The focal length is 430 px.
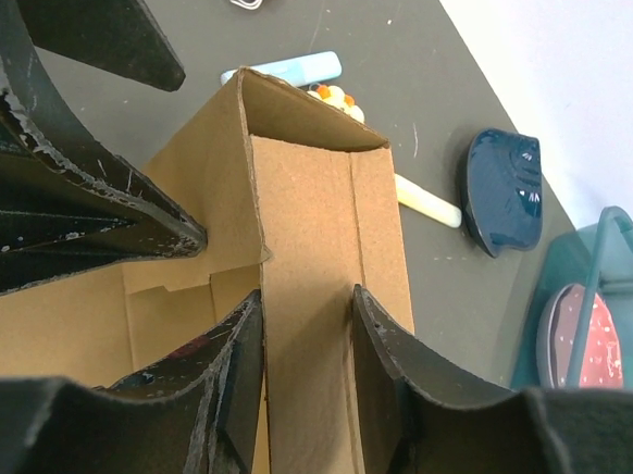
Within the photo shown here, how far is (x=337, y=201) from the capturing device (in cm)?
15.0

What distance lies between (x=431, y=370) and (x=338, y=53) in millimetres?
392

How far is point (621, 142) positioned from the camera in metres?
0.574

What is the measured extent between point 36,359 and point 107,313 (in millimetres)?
42

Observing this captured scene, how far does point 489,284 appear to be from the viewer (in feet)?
1.658

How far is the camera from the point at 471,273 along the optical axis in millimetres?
488

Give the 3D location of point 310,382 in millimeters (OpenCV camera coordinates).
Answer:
(-2, 46, 133)

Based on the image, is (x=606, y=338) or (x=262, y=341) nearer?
(x=262, y=341)

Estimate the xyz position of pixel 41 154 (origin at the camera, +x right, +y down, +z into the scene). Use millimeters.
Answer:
(-53, -16, 82)

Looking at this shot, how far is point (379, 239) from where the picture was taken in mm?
156

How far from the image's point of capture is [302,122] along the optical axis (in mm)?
153

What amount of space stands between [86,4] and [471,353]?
452mm

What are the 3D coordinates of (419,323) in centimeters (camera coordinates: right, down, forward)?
(10.2, 8.6, 42.1)

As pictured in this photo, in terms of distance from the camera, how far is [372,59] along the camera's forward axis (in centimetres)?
44.4

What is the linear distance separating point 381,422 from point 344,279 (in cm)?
6.7

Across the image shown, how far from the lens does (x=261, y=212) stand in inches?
5.15

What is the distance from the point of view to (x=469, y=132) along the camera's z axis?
1.748ft

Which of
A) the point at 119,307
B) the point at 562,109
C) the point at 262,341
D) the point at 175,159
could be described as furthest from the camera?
the point at 562,109

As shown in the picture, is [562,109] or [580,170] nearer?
[562,109]

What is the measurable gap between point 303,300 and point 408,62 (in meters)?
0.420

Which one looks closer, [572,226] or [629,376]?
[629,376]

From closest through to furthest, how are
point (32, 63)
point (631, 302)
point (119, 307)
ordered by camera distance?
1. point (32, 63)
2. point (119, 307)
3. point (631, 302)

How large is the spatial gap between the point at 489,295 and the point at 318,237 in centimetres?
41.9
